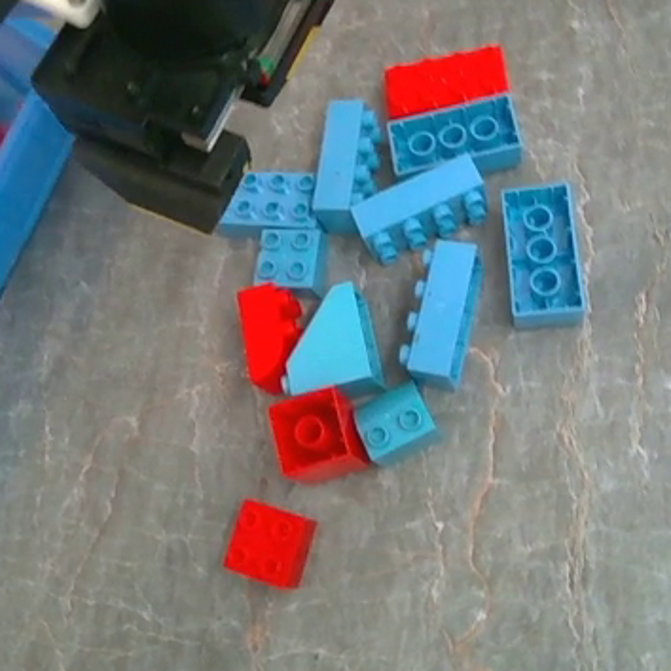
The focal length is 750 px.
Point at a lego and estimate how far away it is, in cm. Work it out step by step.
Location: (423, 207)
Opposite edges: (363, 236), (482, 183)
Apparent span = sqrt((482 - 363)^2 + (236 - 183)^2) = 130 px
Physical span ≈ 6.2 cm
Depth = focal length * physical span / apparent span = 750 * 6.2 / 130 = 35.8 cm
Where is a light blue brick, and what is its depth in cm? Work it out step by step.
Location: (478, 127)
Opposite edges: (391, 155), (517, 129)
Apparent span = sqrt((517 - 391)^2 + (155 - 129)^2) = 129 px
Physical span ≈ 6.5 cm
Depth = focal length * physical span / apparent span = 750 * 6.5 / 129 = 37.8 cm
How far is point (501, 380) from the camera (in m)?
0.349
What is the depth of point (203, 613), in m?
0.348
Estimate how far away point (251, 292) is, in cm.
36.6
